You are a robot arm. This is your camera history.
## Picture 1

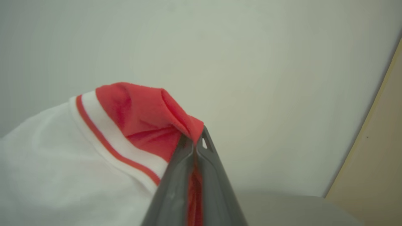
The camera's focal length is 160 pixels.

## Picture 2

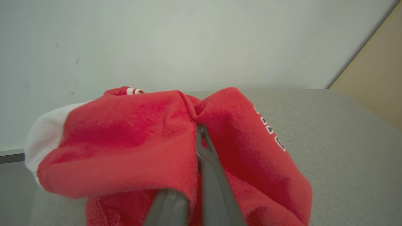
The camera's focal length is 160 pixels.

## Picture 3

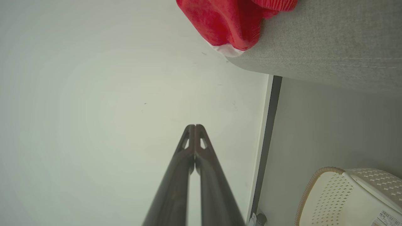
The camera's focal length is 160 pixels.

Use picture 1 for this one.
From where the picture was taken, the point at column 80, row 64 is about 19 inches away.
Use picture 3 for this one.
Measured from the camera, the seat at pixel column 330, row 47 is 5 inches away.
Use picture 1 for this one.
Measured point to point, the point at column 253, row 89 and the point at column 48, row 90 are 30 inches apart.
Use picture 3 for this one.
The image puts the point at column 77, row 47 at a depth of 20 inches.
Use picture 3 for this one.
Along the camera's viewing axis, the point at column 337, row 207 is 17 inches out.
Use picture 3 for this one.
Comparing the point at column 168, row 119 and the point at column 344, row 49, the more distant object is the point at column 168, row 119.
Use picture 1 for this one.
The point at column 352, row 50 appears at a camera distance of 24 inches.
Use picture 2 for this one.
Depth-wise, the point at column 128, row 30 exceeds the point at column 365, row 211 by 6 inches.
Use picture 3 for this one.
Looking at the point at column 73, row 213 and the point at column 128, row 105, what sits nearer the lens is the point at column 128, row 105.
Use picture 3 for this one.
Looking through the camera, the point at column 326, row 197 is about 16 inches away.
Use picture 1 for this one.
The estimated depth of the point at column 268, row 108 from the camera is 26 inches.
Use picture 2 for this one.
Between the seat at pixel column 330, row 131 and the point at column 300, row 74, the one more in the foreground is the seat at pixel column 330, row 131.
